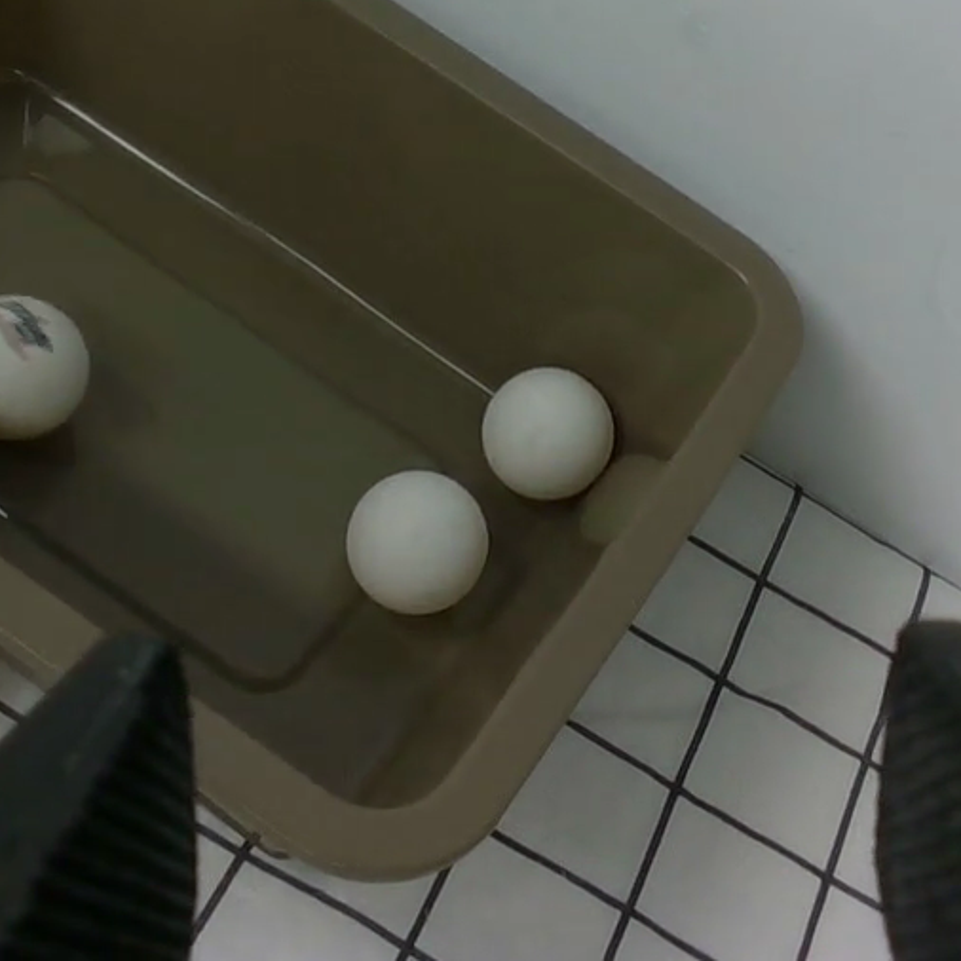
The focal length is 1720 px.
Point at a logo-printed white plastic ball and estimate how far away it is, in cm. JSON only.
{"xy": [14, 365], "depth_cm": 48.1}
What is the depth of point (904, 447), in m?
0.548
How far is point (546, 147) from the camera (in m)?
0.505
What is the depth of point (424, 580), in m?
0.477
